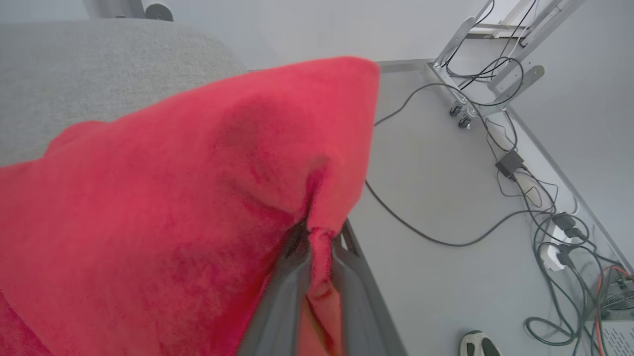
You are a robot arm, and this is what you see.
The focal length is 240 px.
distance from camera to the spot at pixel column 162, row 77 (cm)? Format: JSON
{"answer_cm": 25.0}

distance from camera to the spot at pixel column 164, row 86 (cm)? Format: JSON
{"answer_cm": 24.6}

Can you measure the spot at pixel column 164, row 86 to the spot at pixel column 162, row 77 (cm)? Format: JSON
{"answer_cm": 1.3}

